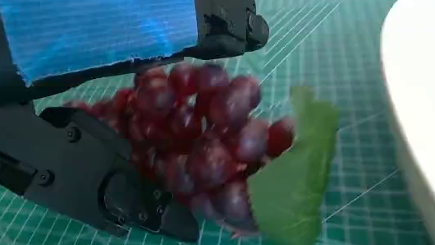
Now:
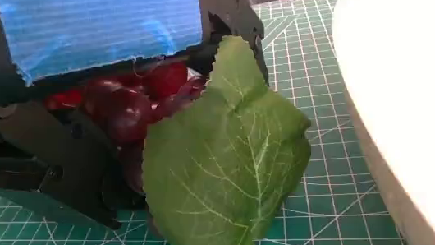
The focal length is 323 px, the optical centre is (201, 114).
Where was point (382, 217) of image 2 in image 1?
[403, 196]
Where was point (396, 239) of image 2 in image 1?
[412, 214]
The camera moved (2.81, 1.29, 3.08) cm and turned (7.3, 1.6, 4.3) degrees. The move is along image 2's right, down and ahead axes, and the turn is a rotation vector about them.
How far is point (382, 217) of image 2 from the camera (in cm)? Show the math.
In image 1: (403, 196)
Lens distortion: small
With the camera's turn undone = (403, 196) rotated by (-7.3, -1.6, -4.3) degrees = (405, 224)
Parallax in x = 405 − 382 = 23 px
Pixels from centre = 405 − 201 = 204 px
Depth = (focal length × move right − pixels from centre × move ahead) ÷ parallax = (323 × 2.81 − 204 × 3.08) ÷ 23 = (907.63 − 628.32) ÷ 23 = 279.31 ÷ 23 = 12.1 cm
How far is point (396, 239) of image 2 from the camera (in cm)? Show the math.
In image 1: (412, 214)
Lens distortion: small
With the camera's turn undone = (412, 214) rotated by (-7.3, -1.6, -4.3) degrees = (417, 242)
Parallax in x = 417 − 396 = 21 px
Pixels from centre = 417 − 201 = 216 px
Depth = (focal length × move right − pixels from centre × move ahead) ÷ parallax = (323 × 2.81 − 216 × 3.08) ÷ 21 = (907.63 − 665.28) ÷ 21 = 242.35 ÷ 21 = 11.5 cm
